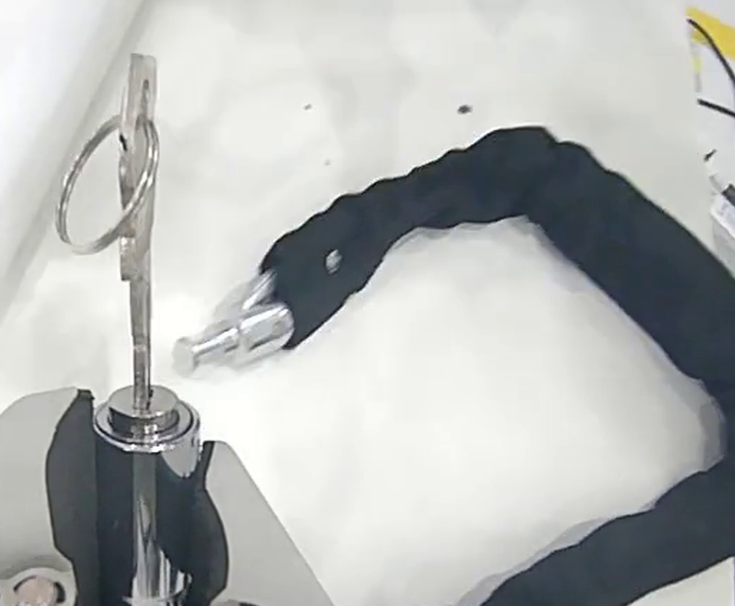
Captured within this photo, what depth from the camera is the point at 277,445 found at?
8.05 inches

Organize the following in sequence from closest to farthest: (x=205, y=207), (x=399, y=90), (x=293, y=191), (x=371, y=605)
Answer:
(x=371, y=605)
(x=205, y=207)
(x=293, y=191)
(x=399, y=90)

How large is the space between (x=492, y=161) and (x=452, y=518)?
0.132m

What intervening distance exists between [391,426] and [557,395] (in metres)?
0.073

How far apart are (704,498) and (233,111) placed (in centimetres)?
21.3

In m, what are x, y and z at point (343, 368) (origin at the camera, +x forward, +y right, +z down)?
(0.229, -0.007, 0.021)

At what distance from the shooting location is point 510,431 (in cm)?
25.4

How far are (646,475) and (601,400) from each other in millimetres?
31

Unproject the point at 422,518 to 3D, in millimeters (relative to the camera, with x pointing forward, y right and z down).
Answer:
(219, 19, 67)

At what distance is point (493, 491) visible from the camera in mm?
238

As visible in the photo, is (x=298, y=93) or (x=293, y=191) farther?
(x=298, y=93)

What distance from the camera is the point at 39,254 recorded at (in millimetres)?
193

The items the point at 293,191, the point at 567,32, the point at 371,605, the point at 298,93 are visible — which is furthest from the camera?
the point at 567,32

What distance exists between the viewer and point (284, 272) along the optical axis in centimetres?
21.2

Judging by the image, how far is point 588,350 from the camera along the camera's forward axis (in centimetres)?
29.0

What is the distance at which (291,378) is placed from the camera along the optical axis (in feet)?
0.714

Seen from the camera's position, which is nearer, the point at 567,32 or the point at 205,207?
the point at 205,207

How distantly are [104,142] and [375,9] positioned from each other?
144 millimetres

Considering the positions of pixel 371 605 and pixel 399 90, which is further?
pixel 399 90

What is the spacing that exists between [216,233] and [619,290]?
6.47 inches

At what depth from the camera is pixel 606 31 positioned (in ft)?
1.289

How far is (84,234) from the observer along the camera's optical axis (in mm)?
203

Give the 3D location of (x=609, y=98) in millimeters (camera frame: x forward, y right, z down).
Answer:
(369, 104, -88)
